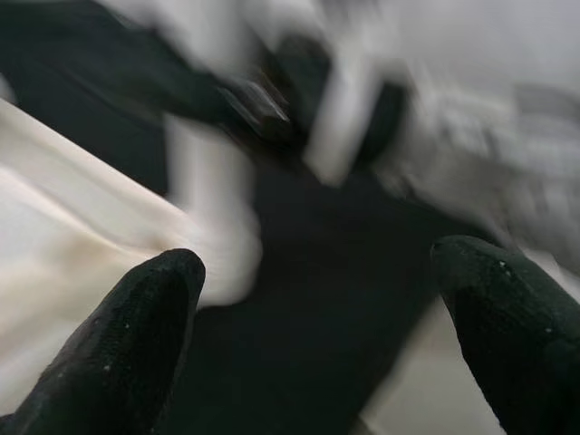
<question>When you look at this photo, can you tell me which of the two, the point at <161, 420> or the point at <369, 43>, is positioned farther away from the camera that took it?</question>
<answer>It's the point at <369, 43>.</answer>
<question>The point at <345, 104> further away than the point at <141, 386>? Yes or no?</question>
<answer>yes</answer>
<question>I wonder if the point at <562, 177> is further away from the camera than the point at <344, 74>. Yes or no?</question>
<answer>no</answer>
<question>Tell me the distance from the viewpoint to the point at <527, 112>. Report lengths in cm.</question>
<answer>35.1 centimeters, roughly.</answer>
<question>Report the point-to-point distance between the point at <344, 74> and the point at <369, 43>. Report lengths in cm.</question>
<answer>It's about 4.6 centimeters.</answer>
